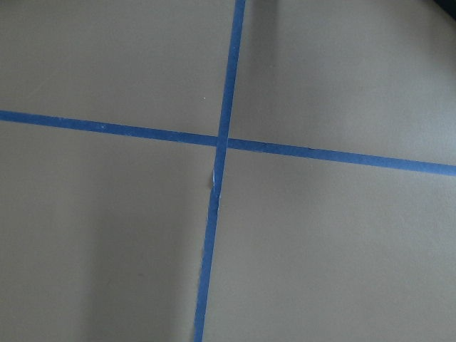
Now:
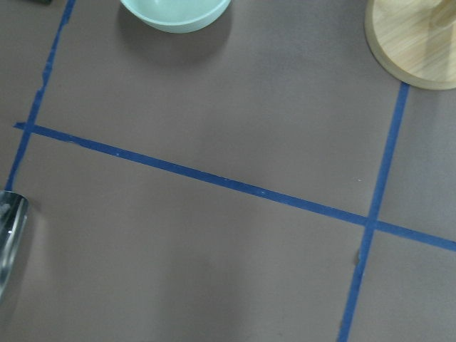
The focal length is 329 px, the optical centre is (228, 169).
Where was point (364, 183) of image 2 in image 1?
[210, 100]
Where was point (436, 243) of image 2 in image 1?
[291, 152]
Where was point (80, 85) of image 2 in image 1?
out of view
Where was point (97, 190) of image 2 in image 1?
out of view
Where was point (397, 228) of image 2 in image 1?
[250, 143]
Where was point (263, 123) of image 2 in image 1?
[93, 50]
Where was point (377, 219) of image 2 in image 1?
[228, 136]
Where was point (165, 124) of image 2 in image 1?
out of view
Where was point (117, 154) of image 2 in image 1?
out of view
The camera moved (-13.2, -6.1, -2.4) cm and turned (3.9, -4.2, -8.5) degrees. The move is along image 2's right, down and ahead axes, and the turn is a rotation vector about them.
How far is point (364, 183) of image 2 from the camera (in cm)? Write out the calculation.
In image 1: (210, 100)
Lens distortion: small
Corrected for the turn = (210, 100) rotated by (-3.9, 4.2, 8.5) degrees = (243, 123)
Disparity in x = 243 - 364 = -121 px
Pixels from centre = 243 - 228 = 15 px
Depth = (focal length * move right - pixels from centre * move ahead) / disparity = (329 * (-13.2) - 15 * (-2.4)) / (-121) = (-4342.8 - (-36)) / (-121) = -4306.8 / (-121) = 35.6 cm
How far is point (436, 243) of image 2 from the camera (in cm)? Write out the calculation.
In image 1: (291, 152)
Lens distortion: small
Corrected for the turn = (291, 152) rotated by (-3.9, 4.2, 8.5) degrees = (317, 186)
Disparity in x = 317 - 436 = -119 px
Pixels from centre = 317 - 228 = 89 px
Depth = (focal length * move right - pixels from centre * move ahead) / disparity = (329 * (-13.2) - 89 * (-2.4)) / (-119) = (-4342.8 - (-213.6)) / (-119) = -4129.2 / (-119) = 34.7 cm
